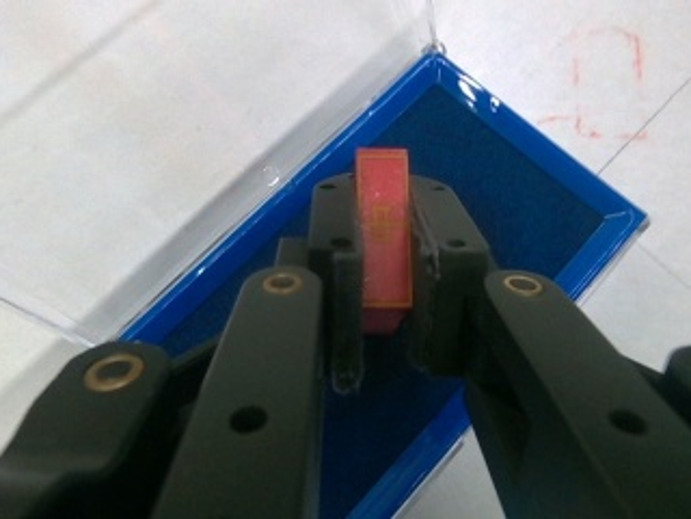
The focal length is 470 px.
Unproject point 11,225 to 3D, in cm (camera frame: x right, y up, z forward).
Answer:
(-10.9, 1.1, 15.2)

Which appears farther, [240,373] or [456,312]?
[456,312]

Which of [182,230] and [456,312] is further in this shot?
[182,230]

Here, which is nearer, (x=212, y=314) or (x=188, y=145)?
(x=212, y=314)

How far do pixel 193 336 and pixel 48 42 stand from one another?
0.128m

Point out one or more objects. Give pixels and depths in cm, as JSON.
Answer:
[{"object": "blue tray", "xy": [536, 204], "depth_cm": 13.6}, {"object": "small red block", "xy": [385, 238], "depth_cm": 10.3}]

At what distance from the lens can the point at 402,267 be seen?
0.333 ft

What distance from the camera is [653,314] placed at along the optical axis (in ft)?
0.467

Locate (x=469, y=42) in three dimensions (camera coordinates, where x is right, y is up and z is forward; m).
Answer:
(0.045, 0.079, 0.169)

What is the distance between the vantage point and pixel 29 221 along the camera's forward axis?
15.2 cm

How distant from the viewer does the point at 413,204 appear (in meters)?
0.103

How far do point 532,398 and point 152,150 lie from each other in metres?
0.144

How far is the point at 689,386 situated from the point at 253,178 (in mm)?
129

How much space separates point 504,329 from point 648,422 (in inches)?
0.87

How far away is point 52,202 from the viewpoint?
154mm

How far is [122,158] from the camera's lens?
158mm

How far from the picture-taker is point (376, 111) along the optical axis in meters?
0.142

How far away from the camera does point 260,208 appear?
0.134 metres
